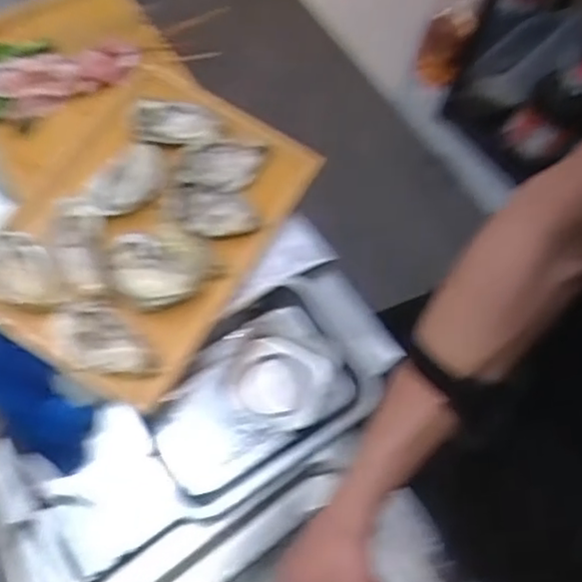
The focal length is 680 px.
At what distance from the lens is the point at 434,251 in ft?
5.795

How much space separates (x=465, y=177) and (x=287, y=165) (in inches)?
39.61

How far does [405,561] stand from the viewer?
74.3cm

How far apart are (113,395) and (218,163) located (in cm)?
29.3

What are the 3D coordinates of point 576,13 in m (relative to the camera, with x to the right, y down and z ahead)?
(0.746, -0.725, 1.744)

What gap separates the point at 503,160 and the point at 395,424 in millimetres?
1361

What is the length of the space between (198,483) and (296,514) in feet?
0.473

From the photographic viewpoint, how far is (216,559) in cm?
71.0

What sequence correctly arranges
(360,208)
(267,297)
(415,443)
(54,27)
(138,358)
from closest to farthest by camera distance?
(415,443) → (138,358) → (267,297) → (54,27) → (360,208)

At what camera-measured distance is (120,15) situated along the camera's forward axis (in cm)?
92.8

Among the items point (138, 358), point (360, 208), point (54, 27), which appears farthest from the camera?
point (360, 208)

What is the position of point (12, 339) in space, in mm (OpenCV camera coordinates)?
(-288, 50, 700)

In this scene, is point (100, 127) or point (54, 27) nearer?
point (100, 127)

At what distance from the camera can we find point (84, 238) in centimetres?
74.6

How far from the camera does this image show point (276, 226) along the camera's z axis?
78.9 centimetres

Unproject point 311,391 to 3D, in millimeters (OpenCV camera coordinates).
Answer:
(24, 116, 790)

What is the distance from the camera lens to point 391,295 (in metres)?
1.779

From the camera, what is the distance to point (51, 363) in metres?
0.698

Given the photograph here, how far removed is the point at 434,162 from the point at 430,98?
10.77 inches

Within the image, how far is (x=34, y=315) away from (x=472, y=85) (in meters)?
1.425

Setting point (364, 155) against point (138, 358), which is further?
point (364, 155)

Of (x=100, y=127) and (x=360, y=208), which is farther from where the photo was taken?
(x=360, y=208)

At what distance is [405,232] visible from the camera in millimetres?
1745
